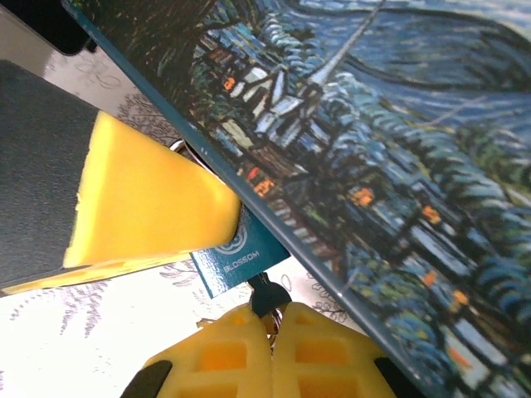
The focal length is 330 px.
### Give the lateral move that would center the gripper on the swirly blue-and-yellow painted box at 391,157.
1.8 centimetres right.

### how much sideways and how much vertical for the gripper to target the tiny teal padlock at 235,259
1.0 centimetres left, then 2.0 centimetres up.

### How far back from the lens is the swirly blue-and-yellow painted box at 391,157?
About 5.1 centimetres.

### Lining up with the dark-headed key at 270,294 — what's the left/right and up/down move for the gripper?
0.1 centimetres left, then 0.7 centimetres up.

